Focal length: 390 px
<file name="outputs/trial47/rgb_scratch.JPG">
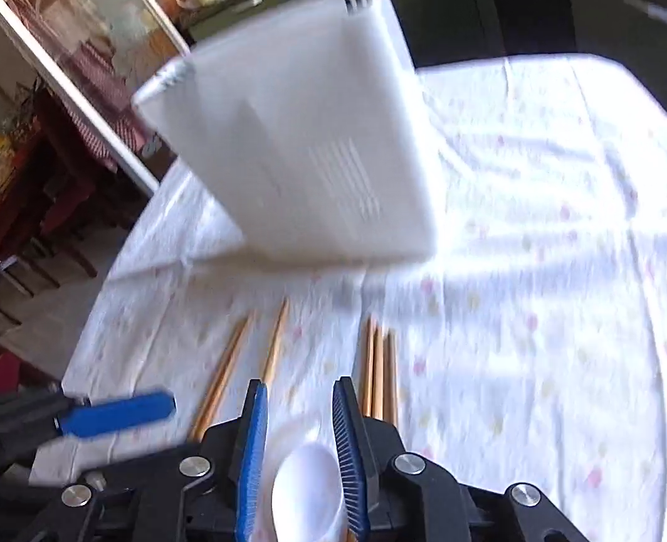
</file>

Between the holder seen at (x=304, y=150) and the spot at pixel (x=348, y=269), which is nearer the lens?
the holder seen at (x=304, y=150)
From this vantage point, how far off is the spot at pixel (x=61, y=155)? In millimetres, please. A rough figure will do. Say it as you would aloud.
one thousand three hundred fifty-six millimetres
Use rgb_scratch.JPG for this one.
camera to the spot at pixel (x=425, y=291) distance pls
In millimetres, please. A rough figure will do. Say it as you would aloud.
two hundred seventeen millimetres
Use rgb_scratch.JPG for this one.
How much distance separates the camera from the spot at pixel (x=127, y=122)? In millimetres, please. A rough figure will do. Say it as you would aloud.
one thousand one hundred sixteen millimetres
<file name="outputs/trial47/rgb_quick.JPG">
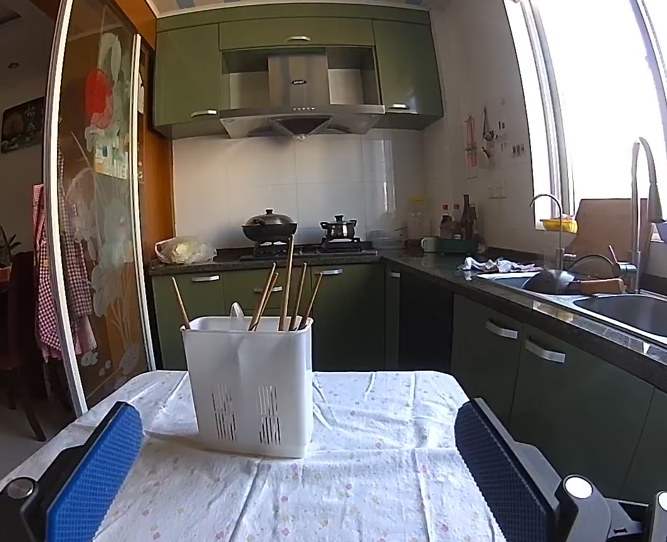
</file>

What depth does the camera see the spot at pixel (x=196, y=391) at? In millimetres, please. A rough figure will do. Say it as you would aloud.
four hundred fifteen millimetres
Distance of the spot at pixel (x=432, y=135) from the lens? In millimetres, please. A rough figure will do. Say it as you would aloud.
two thousand four hundred eighty-two millimetres
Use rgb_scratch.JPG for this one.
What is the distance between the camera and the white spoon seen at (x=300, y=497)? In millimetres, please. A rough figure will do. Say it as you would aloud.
one hundred seventy-three millimetres
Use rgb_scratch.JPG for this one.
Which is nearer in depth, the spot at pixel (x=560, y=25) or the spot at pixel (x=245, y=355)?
the spot at pixel (x=245, y=355)
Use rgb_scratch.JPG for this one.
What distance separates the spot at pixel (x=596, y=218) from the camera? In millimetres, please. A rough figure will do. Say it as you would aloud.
two hundred four millimetres
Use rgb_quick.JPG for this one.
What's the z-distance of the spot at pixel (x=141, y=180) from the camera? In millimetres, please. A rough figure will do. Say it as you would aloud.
one thousand nine hundred thirty-two millimetres
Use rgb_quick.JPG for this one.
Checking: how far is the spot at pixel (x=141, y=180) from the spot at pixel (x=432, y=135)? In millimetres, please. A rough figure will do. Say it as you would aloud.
one thousand eight hundred seventy-one millimetres
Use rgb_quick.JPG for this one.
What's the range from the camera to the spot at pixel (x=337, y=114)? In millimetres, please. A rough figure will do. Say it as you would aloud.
two thousand one hundred one millimetres
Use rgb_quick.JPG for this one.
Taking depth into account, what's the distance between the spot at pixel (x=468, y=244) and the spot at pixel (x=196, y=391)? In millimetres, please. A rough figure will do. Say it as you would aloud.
one thousand eight hundred forty-seven millimetres
